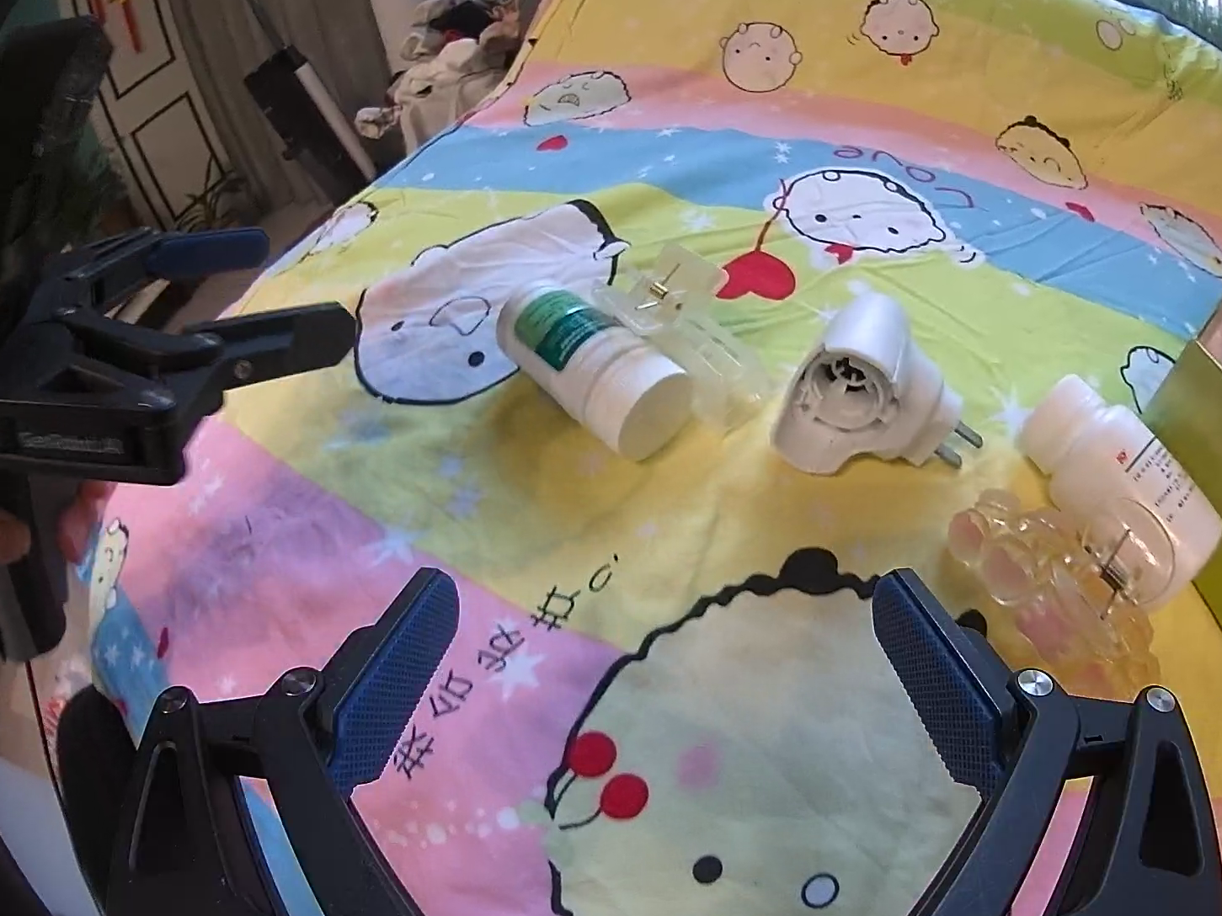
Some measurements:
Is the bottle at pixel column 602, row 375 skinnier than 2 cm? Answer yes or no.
No.
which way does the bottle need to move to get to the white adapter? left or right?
Right.
